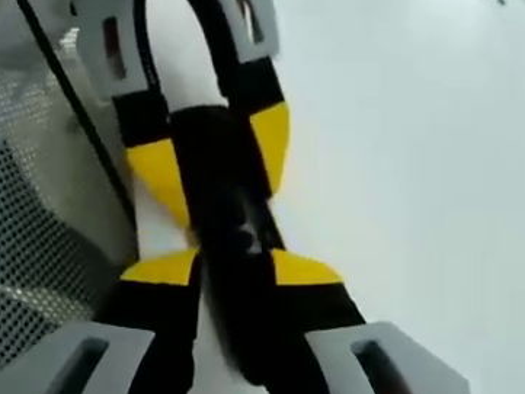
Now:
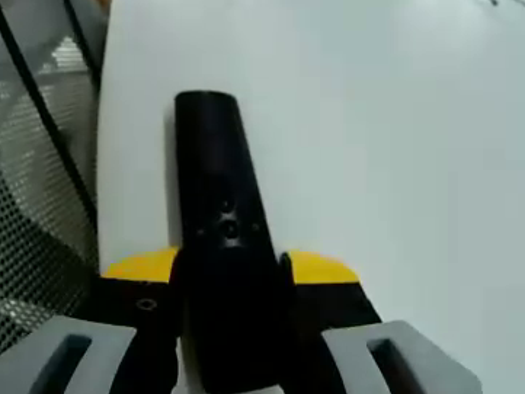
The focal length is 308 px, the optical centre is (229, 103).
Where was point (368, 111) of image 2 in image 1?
[374, 110]
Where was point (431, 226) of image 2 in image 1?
[429, 223]
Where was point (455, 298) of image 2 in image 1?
[449, 293]
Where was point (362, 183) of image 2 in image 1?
[366, 182]
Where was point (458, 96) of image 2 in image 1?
[461, 97]
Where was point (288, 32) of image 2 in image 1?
[298, 29]
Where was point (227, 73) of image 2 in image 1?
hidden
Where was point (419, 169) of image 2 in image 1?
[420, 169]
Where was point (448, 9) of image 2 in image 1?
[455, 7]
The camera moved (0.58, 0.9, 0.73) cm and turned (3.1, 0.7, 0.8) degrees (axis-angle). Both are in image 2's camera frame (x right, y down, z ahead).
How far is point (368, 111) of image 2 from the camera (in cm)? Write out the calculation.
Match in image 1: (374, 110)
Lens distortion: too large to triangulate
Depth: about 18.8 cm
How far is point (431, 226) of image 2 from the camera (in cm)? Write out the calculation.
Match in image 1: (429, 223)
Lens distortion: too large to triangulate
Depth: about 13.0 cm
